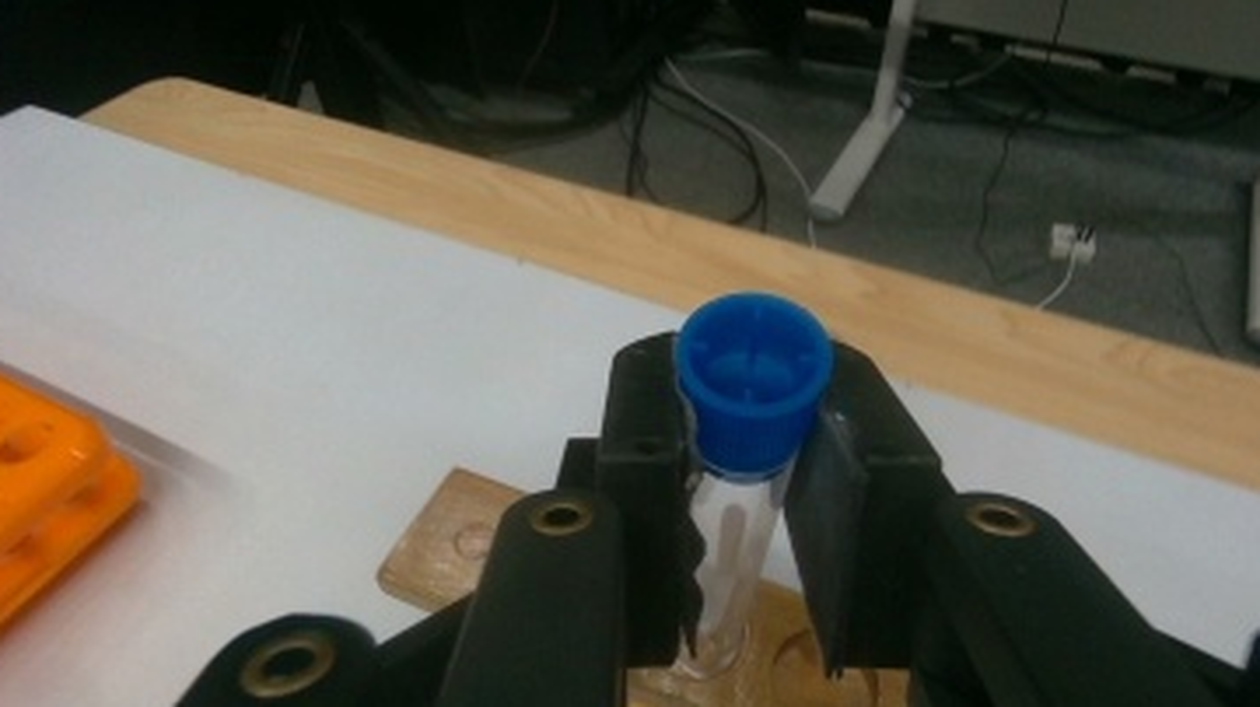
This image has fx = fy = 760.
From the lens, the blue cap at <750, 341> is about 90 millimeters away.
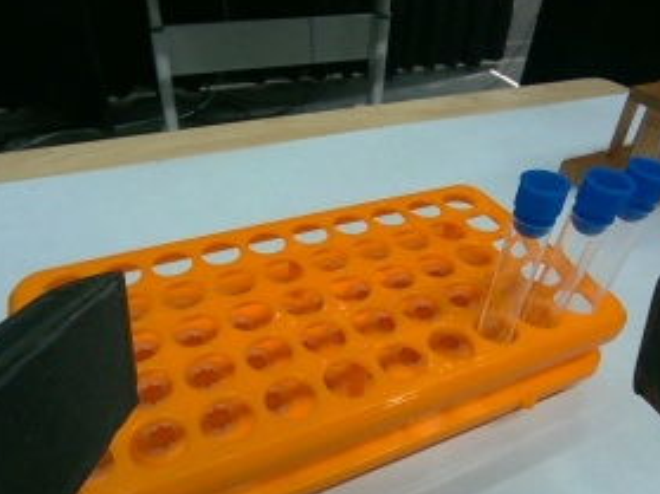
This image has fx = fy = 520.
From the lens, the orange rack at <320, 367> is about 189 millimeters away.
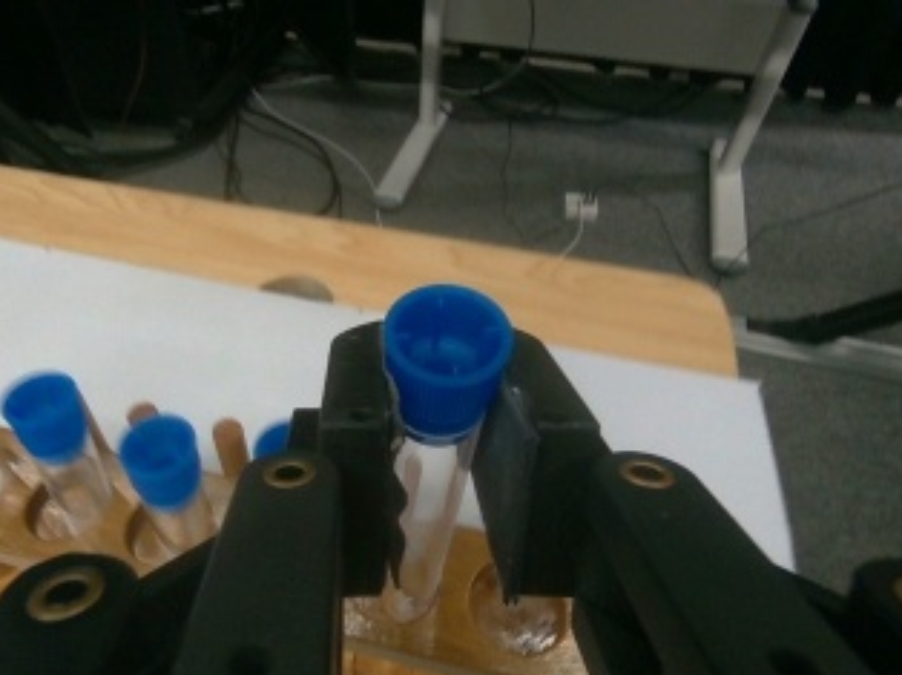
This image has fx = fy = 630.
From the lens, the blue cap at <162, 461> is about 131 millimeters away.
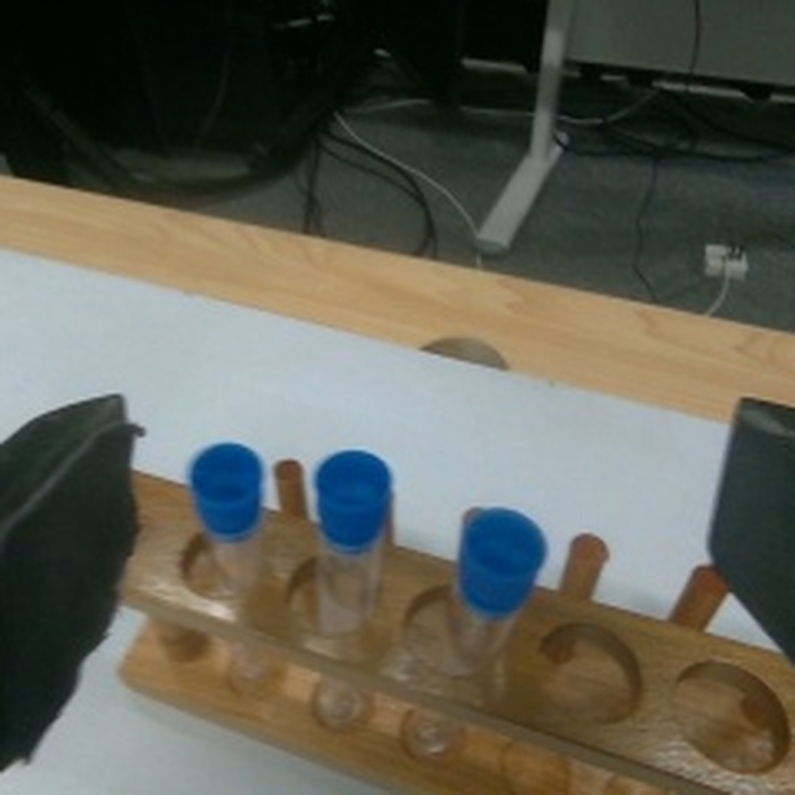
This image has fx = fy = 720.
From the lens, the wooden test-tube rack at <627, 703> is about 156 millimeters away.
